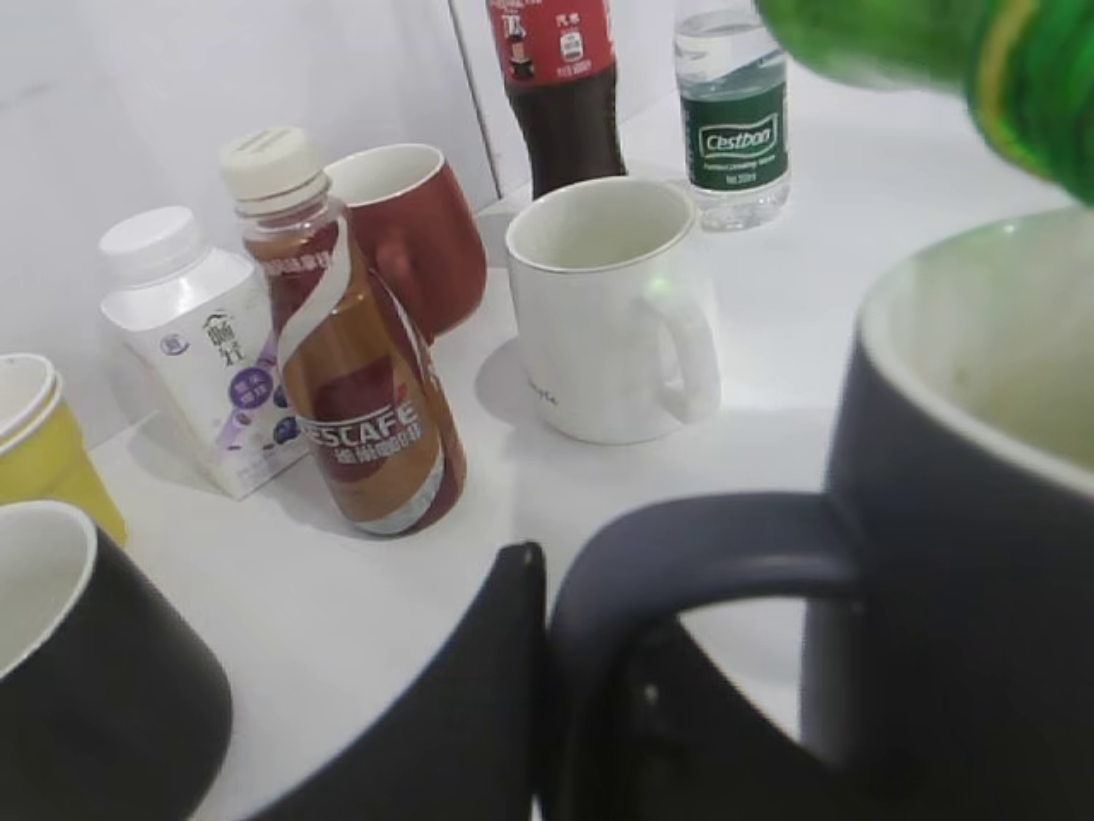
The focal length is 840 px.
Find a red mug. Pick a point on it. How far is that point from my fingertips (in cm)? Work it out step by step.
Where the fingertips would meet: pixel (563, 602), depth ≈ 12.0 cm
Red mug: pixel (411, 230), depth ≈ 43.0 cm
Forward = object depth − fingertip depth = 43.0 − 12.0 = 31.0 cm
Right of the fingertips ≈ -7.2 cm
Down from the fingertips ≈ -10.9 cm
Total distance = √(forward² + right² + down²) = √(31.0² + (-7.2)² + (-10.9)²) = 33.6 cm
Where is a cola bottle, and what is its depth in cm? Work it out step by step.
Position in the image: (558, 88)
Opposite edges: (508, 100), (616, 76)
Span in pixels = √((616 − 508)² + (100 − 76)²) = 111 px
Real span ≈ 5.7 cm
Distance = focal length × real span ÷ span in pixels = 840 × 5.7 ÷ 111 = 43.1 cm
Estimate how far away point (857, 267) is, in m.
0.44
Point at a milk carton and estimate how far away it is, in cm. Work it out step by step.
Position in the image: (197, 351)
Opposite edges: (130, 219), (296, 461)
Span in pixels = √((296 − 130)² + (461 − 219)²) = 293 px
Real span ≈ 12.7 cm
Distance = focal length × real span ÷ span in pixels = 840 × 12.7 ÷ 293 = 36.4 cm
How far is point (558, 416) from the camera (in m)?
0.37
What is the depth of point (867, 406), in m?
0.09
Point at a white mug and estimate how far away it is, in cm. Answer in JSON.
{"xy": [607, 308], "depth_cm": 32.4}
